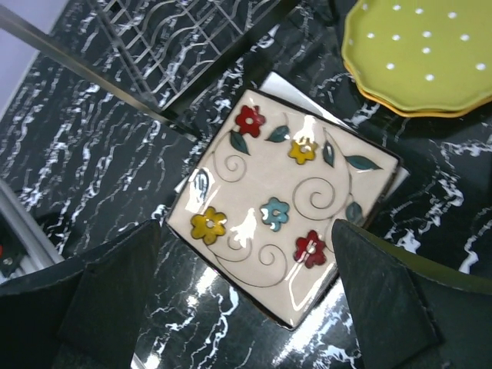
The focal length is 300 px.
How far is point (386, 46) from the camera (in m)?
0.348
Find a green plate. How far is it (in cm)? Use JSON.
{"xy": [419, 54], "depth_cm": 33.3}
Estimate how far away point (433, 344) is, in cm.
6.9
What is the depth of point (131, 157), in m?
0.516
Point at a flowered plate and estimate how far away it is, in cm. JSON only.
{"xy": [280, 172], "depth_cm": 35.4}
